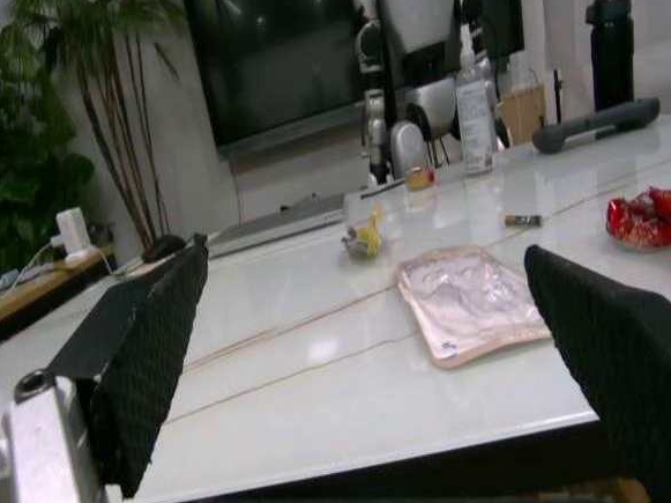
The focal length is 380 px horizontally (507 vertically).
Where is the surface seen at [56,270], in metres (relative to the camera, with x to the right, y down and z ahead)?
(-1.084, 0.054, 1.414)

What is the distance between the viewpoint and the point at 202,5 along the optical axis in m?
2.271

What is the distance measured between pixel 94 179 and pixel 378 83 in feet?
7.995

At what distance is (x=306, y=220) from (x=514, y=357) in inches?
20.34

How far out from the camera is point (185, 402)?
0.323 meters

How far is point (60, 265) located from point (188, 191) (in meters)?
1.245

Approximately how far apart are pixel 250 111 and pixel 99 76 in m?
0.898

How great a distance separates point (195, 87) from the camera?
2.505 meters

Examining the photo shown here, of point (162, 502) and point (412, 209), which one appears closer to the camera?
point (162, 502)

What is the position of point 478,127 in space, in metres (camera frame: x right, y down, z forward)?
(0.281, -0.182, 0.737)

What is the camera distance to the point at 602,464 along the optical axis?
8.77 inches

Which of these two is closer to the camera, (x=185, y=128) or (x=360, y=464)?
(x=360, y=464)

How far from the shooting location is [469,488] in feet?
0.747

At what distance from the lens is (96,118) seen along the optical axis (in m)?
2.223

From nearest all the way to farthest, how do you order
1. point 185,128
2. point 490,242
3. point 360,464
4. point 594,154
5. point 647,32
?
1. point 360,464
2. point 490,242
3. point 594,154
4. point 647,32
5. point 185,128

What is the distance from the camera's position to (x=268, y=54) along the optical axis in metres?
2.318

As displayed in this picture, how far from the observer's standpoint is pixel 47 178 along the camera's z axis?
89.60 inches

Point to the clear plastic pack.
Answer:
(469, 303)
